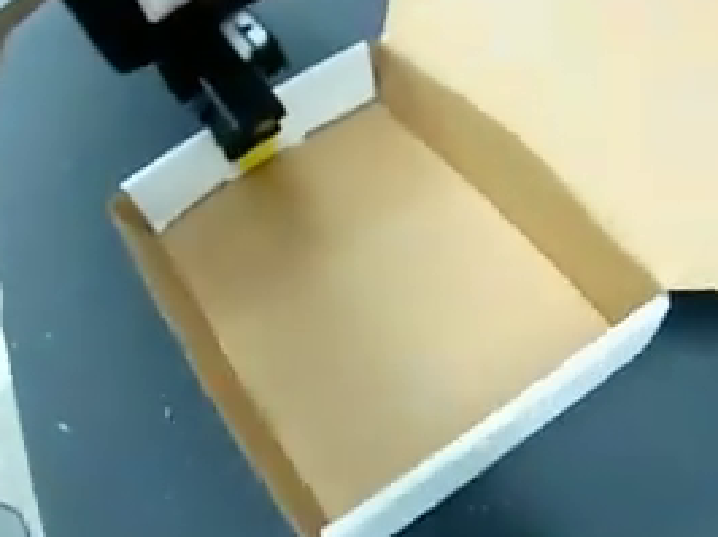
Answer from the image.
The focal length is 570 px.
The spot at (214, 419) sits 0.226 m from the camera.
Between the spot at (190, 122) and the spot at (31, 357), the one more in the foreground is the spot at (31, 357).
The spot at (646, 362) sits 0.203 m from the camera.
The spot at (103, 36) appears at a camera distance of 0.155 m.
